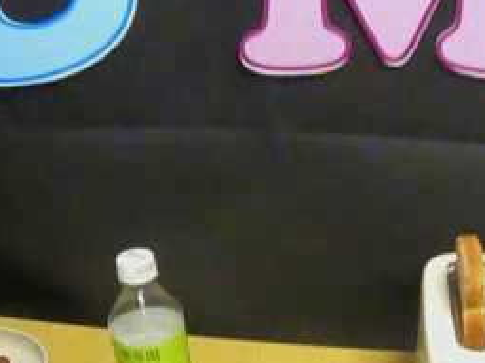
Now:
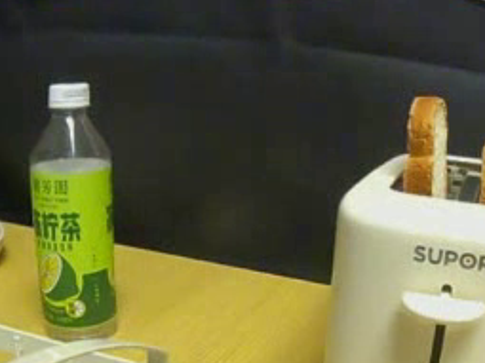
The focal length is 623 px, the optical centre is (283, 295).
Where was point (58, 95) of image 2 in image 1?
[128, 271]
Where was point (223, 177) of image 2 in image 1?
[231, 254]
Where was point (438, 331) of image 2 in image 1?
out of view
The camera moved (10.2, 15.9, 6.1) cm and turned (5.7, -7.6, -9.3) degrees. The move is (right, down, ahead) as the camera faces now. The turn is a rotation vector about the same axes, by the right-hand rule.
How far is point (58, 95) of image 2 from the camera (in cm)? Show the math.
Same point in image 1: (128, 271)
Lens distortion: too large to triangulate
Depth by eye ≈ 37.8 cm
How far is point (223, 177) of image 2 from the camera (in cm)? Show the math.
Same point in image 1: (231, 254)
Lens distortion: too large to triangulate
Depth by eye ≈ 65.0 cm
